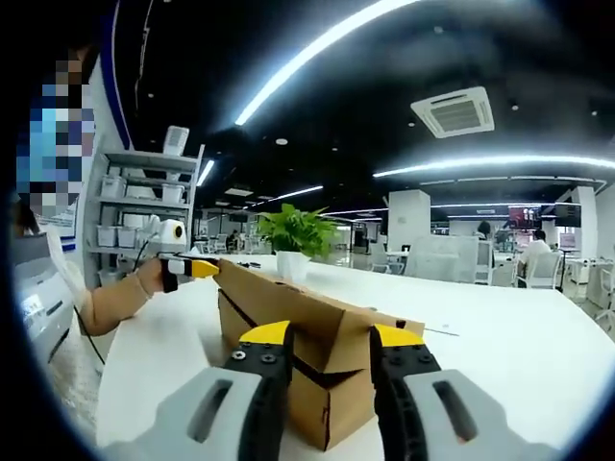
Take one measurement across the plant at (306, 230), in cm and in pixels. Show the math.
Physical size: about 34.5 cm
Endpoints: (259, 225), (333, 234)
Size in the image = sqrt((333 - 259)^2 + (234 - 225)^2) = 75 px
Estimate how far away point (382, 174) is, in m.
4.268
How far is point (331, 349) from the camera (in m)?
0.100
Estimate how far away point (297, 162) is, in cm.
409.1
